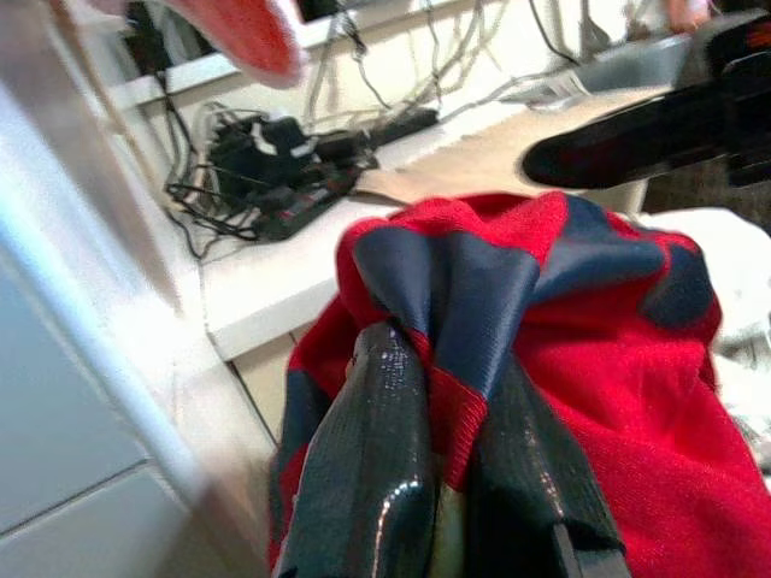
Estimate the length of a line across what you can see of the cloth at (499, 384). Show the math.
Real span ≈ 12.0 cm
Edge pixels: (286, 384), (716, 384)
Span in pixels = 716 − 286 = 430 px
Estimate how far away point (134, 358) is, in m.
0.211
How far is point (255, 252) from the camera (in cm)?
58.6
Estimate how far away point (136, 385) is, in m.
0.201
